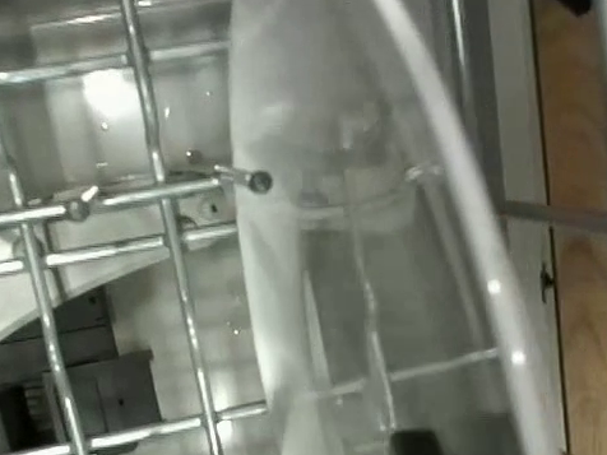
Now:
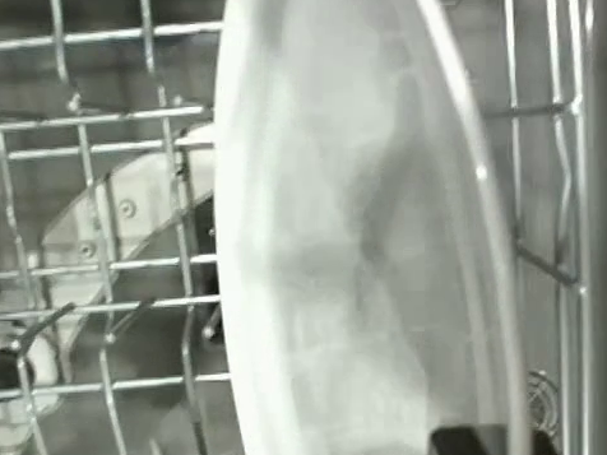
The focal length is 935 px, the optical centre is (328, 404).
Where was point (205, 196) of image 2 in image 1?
out of view
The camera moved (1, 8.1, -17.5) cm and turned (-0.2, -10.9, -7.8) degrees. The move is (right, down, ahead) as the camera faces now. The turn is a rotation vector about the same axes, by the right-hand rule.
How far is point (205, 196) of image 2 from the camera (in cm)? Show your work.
Match in image 1: out of view, so can't triangulate
Estimated depth ≈ 48.5 cm
